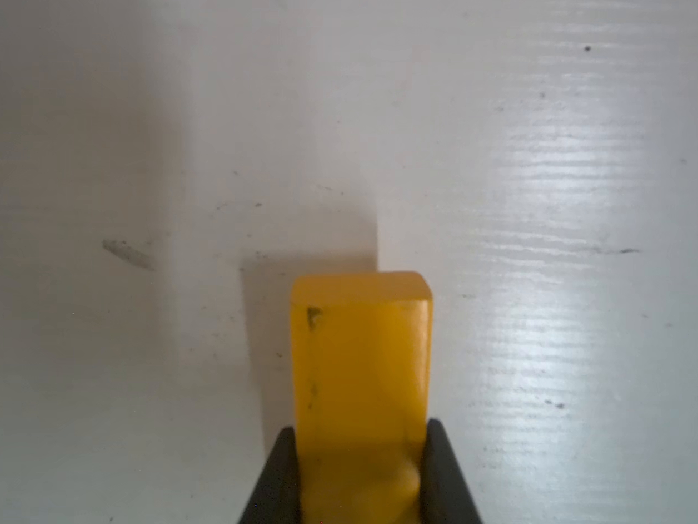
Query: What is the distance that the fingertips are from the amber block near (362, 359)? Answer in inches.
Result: 1.2
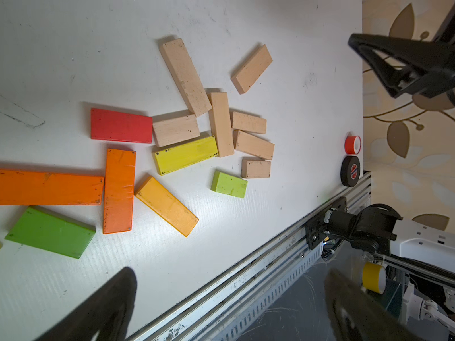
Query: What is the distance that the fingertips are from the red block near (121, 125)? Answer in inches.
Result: 7.5
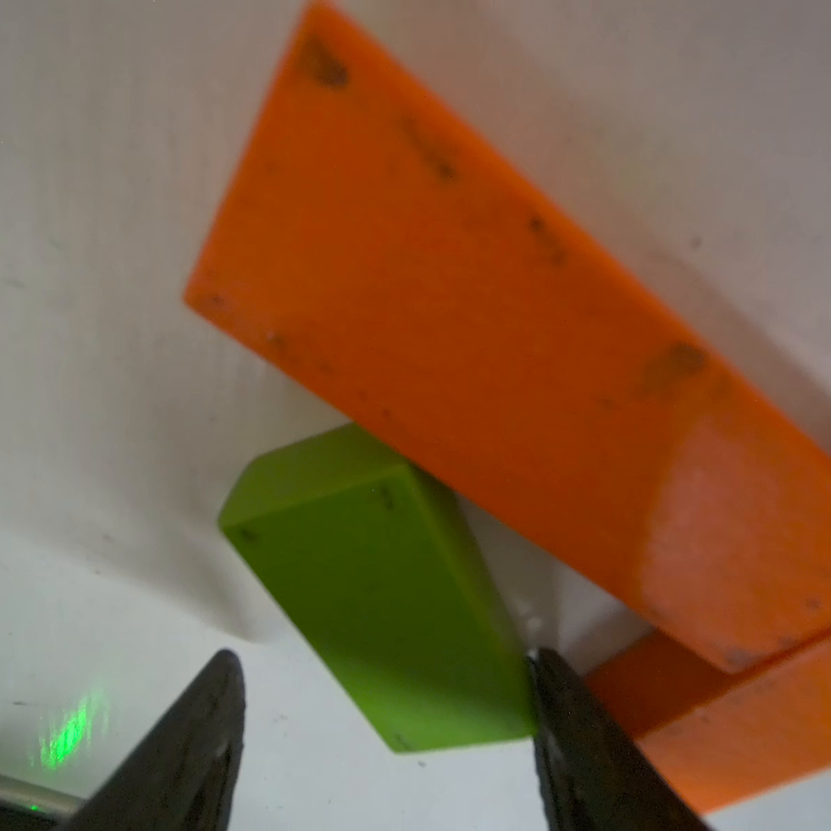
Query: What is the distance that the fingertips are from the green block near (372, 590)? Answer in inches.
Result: 1.5
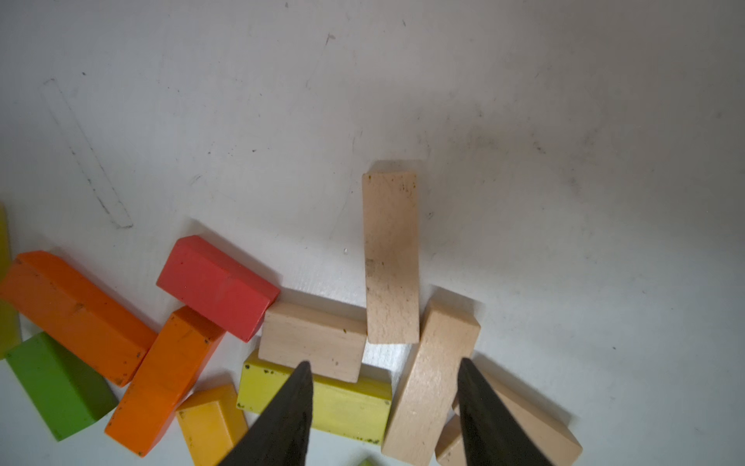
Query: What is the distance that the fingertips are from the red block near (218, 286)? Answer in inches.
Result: 4.2
